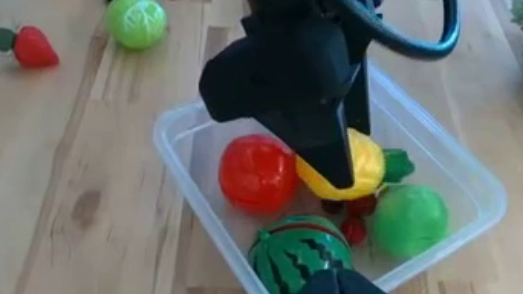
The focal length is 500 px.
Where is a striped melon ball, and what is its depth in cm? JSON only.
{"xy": [300, 248], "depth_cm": 28.1}
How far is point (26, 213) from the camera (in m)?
0.35
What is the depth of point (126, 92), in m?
0.44
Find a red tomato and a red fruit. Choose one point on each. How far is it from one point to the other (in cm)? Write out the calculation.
Red tomato: pixel (259, 178), depth ≈ 34.2 cm
Red fruit: pixel (25, 42), depth ≈ 43.0 cm
Offset across the image ≈ 24.4 cm
Depth offset = 43.0 - 34.2 = 8.8 cm
Total distance = sqrt(offset across the image^2 + depth offset^2) = sqrt(24.4^2 + 8.8^2) = 25.9 cm
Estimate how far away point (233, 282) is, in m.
0.34
